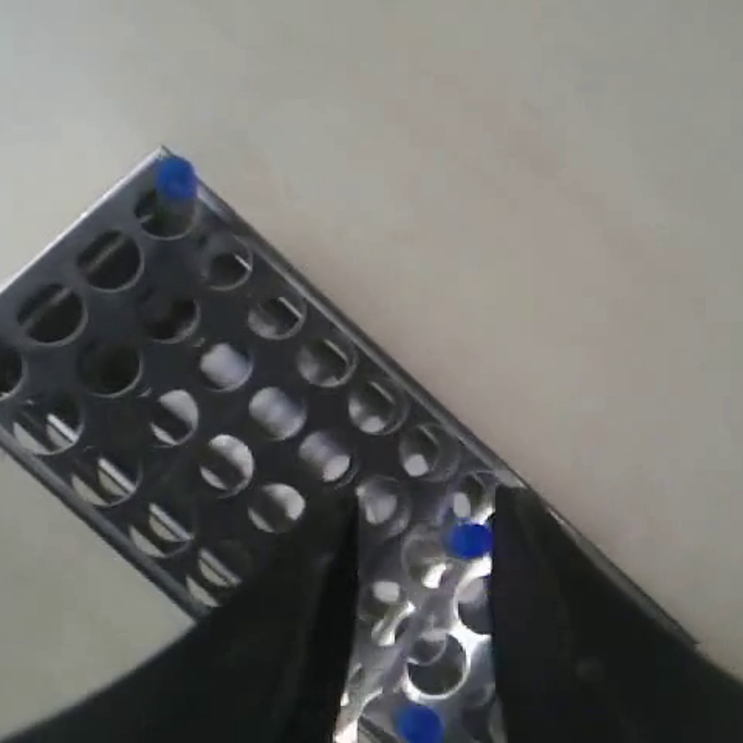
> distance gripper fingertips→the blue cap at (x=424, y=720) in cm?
Distance is 14.3 centimetres.
